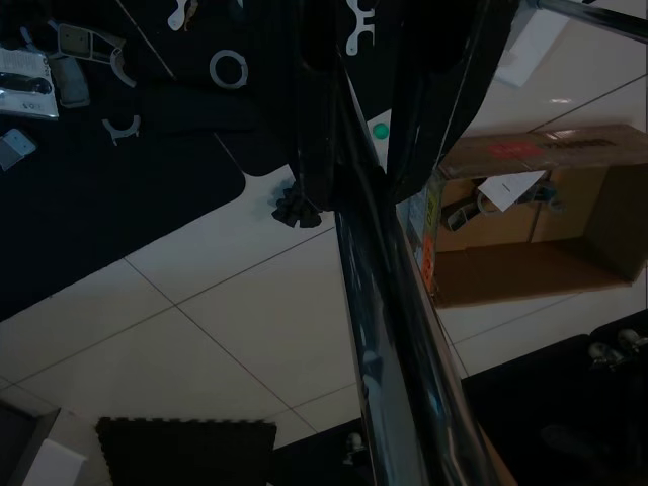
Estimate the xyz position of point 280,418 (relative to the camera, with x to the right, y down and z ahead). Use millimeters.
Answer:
(-121, 541, 1244)

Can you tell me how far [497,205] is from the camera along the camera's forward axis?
2.651 feet

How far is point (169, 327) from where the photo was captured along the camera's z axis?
965 millimetres

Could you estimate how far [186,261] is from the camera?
85.9 cm

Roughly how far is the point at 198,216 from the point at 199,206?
2.3 centimetres

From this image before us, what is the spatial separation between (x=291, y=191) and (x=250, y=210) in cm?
10.2

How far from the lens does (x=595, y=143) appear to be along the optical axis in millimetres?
724

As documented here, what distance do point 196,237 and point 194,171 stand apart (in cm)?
15.1

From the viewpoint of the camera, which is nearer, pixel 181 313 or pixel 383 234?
pixel 383 234

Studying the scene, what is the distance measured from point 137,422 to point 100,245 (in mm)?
651

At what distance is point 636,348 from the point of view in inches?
42.44

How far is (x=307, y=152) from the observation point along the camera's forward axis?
0.079 meters

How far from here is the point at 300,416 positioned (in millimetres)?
1248

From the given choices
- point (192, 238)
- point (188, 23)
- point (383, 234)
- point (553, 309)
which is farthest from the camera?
point (553, 309)

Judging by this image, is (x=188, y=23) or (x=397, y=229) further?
(x=188, y=23)

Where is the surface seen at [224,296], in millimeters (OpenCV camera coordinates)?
(-221, 117, 928)

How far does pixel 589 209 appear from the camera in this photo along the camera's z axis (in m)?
0.874

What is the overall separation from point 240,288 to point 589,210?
2.630 feet

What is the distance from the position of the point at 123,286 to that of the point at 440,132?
0.926 metres

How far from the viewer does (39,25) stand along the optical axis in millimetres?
586

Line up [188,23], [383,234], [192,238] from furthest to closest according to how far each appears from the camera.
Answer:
[192,238] > [188,23] > [383,234]

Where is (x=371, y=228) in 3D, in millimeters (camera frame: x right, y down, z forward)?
(12, -4, 94)

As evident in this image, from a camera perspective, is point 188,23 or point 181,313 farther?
point 181,313
